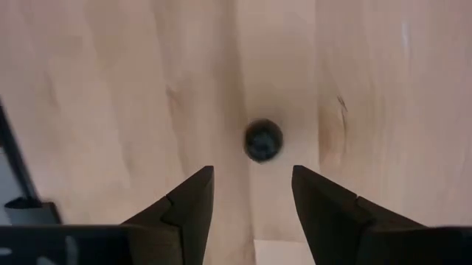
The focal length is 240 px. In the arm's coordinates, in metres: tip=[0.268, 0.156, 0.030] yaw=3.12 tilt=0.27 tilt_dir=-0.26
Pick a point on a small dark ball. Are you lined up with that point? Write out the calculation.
Small dark ball: pixel (263, 140)
Spot straight below the gripper: (265, 155)
Gap right in the image ≈ -0.002 m
Gap up in the image ≈ 0.008 m
Image right, in the arm's axes = (cos(yaw), sin(yaw)) = (cos(3.12), sin(3.12)) = (-1.000, 0.022)
Image up, in the arm's axes = (-sin(yaw), cos(yaw)) = (-0.022, -1.000)
Move = gap right × image right + gap up × image up = -0.002 × (-1.000, 0.022) + 0.008 × (-0.022, -1.000) = (0.002, -0.008) m
Goal = tip + move = (0.268, 0.156) + (0.002, -0.008) = (0.270, 0.148) m
Length of the move = √(0.002² + (-0.008)²) = 0.008 m
Lined up (within 0.02 m)? 0.008 < 0.02, so yes
